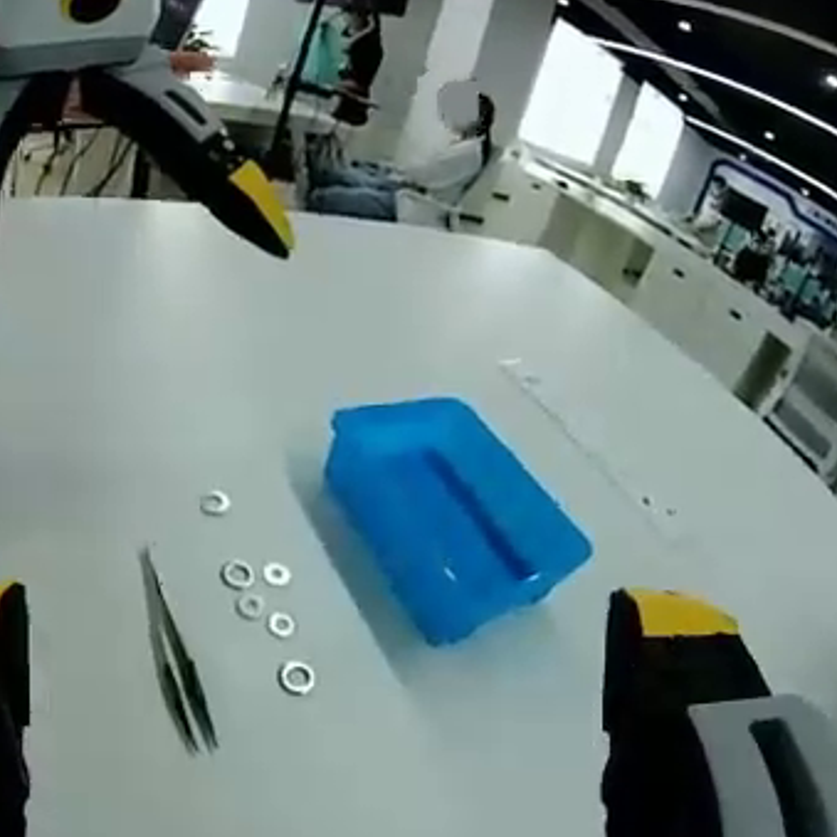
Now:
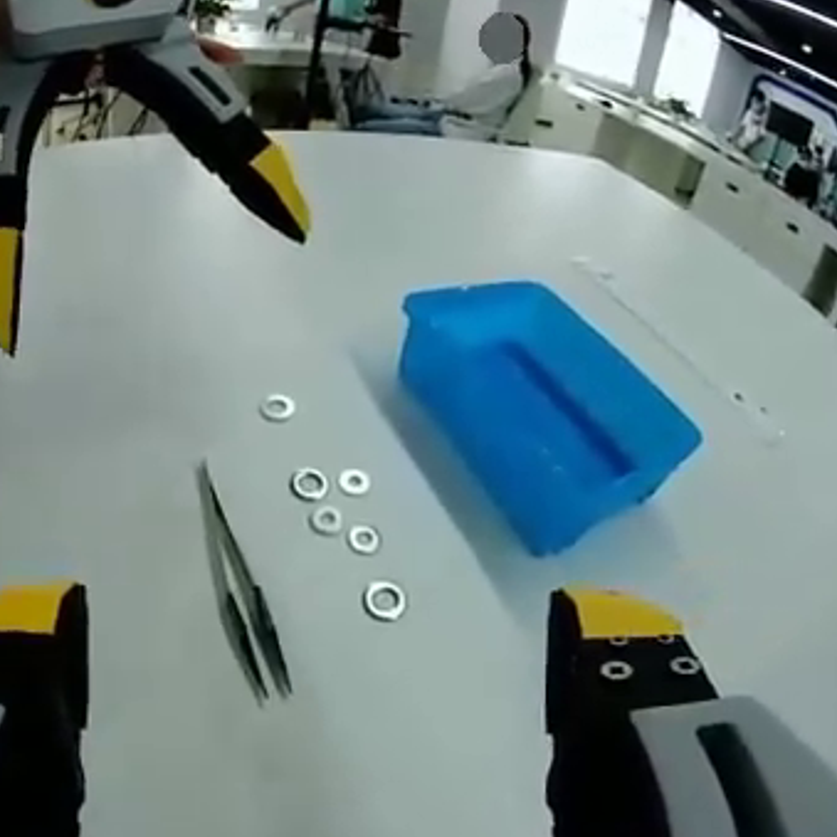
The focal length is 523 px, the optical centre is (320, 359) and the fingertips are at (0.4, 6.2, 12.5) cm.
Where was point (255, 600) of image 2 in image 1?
[189, 672]
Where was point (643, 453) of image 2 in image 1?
[538, 560]
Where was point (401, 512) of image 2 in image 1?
[315, 603]
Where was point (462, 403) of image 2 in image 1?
[378, 510]
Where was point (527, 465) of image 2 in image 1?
[428, 568]
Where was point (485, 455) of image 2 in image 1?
[393, 556]
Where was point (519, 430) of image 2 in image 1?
[425, 536]
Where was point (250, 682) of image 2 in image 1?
[183, 739]
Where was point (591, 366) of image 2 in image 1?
[498, 479]
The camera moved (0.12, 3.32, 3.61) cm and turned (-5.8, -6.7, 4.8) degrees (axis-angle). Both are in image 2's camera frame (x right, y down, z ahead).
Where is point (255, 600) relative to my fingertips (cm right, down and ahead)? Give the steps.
In image 1: (189, 672)
Lens distortion: too large to triangulate
Depth ~ 20.3 cm
Right of the camera ~ -2.7 cm
Down from the camera ~ 10.2 cm
From the fingertips = (right, down, depth) - fingertips = (-2.7, 10.2, 20.3) - (0.4, 6.2, 12.5) = (-3.1, 4.0, 7.8) cm
Between the fingers? no
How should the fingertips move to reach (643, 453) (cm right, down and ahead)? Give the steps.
In image 1: (538, 560)
Lens distortion: too large to triangulate
Depth ~ 27.8 cm
Right of the camera ~ 20.1 cm
Down from the camera ~ 5.9 cm
From the fingertips = (right, down, depth) - fingertips = (20.1, 5.9, 27.8) - (0.4, 6.2, 12.5) = (19.7, -0.3, 15.3) cm
Between the fingers? no
